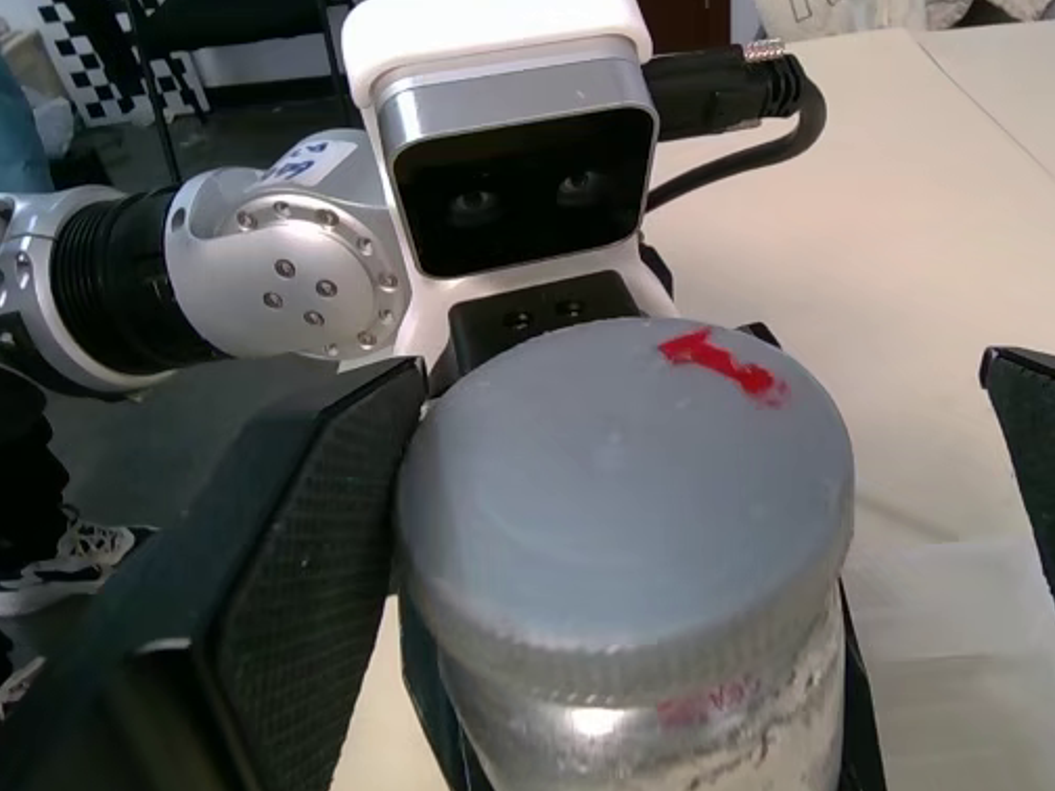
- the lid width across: 4.6 cm
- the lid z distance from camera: 8.1 cm
